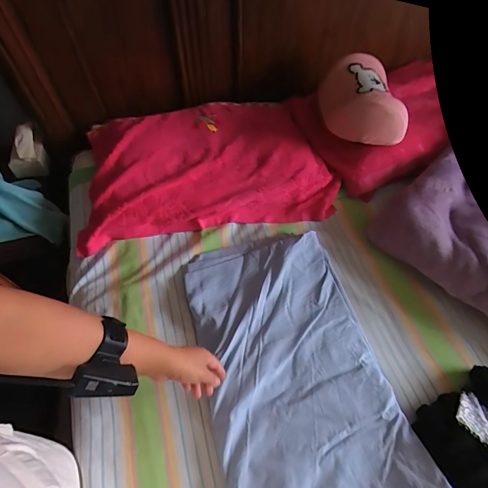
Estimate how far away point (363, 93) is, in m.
0.78
